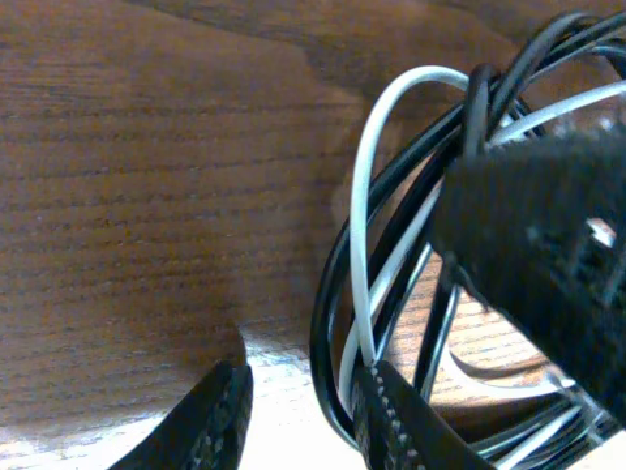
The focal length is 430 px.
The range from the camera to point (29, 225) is 7.6 centimetres.
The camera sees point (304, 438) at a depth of 10.8 centimetres.
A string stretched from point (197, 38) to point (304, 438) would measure 9.5 centimetres.
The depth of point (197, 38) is 7.9 centimetres.
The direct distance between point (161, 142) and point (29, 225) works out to 2.8 centimetres.
